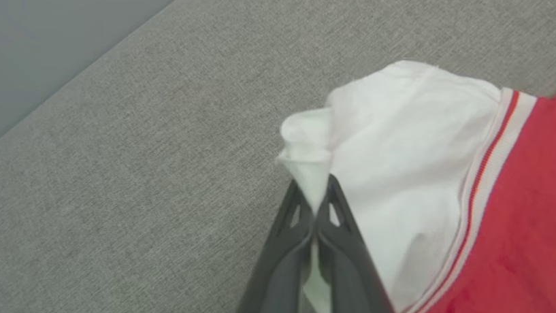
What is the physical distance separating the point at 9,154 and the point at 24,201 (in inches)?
1.54

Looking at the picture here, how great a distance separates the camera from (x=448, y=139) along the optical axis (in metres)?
0.145

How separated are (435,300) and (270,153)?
0.346 feet

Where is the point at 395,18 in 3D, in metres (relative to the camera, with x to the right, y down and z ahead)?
(0.069, -0.081, 0.190)

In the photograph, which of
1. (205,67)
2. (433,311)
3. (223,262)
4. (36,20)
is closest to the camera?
(433,311)

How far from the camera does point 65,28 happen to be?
0.403m

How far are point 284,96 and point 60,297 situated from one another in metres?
0.159

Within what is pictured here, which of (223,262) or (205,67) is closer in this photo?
(223,262)

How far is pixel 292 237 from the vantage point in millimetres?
80

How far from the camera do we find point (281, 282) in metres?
0.068

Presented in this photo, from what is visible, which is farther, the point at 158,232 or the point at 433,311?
the point at 158,232

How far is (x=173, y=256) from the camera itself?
17.1cm

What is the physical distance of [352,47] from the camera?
0.188m

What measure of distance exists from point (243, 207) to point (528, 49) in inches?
6.94

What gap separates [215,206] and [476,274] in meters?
0.130

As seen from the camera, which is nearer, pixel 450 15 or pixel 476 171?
pixel 476 171

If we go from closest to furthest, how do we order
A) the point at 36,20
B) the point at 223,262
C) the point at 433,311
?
the point at 433,311 → the point at 223,262 → the point at 36,20

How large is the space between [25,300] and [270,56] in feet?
0.621

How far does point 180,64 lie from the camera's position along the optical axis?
21.0 cm

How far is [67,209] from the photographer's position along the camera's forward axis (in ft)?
0.628

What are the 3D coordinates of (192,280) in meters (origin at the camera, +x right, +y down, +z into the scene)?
(-0.042, 0.061, 0.166)

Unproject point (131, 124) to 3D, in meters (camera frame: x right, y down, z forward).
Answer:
(-0.086, -0.019, 0.202)

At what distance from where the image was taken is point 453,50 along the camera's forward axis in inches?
6.97
